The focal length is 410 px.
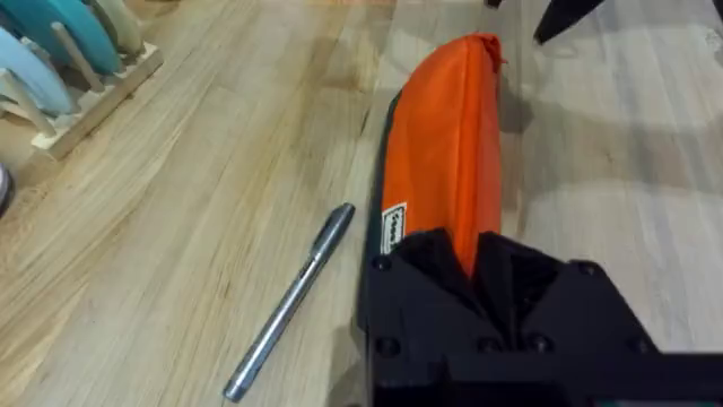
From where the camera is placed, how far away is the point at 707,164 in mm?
358

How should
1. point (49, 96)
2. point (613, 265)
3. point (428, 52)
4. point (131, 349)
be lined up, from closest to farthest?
1. point (131, 349)
2. point (49, 96)
3. point (613, 265)
4. point (428, 52)

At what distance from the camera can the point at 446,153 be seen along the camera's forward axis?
0.219m

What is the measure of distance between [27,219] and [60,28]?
0.420ft

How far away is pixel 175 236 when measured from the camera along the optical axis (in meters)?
0.276

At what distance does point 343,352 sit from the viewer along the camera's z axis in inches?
9.67

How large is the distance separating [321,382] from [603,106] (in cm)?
35.2

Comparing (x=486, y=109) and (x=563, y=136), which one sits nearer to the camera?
(x=486, y=109)

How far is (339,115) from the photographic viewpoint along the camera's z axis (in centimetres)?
34.9

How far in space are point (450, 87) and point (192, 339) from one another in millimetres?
212

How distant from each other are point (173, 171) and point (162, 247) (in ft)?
0.206

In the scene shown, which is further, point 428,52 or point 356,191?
point 428,52

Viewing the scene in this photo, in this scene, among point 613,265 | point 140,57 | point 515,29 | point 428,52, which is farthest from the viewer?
point 515,29

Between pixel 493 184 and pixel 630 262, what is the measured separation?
150mm

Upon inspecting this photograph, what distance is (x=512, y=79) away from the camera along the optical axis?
1.297 ft

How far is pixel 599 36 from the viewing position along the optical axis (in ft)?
1.469

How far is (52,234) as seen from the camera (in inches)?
10.58

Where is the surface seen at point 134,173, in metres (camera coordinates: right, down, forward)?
(-0.163, -0.025, 0.300)

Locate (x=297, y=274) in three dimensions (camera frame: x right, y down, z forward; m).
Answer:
(-0.040, 0.043, 0.269)

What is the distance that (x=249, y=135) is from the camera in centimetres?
32.8

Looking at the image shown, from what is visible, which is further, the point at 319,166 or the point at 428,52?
the point at 428,52

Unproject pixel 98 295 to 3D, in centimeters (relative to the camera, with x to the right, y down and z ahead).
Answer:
(-15.8, 5.3, 25.0)

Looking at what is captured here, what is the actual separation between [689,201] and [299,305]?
0.321m
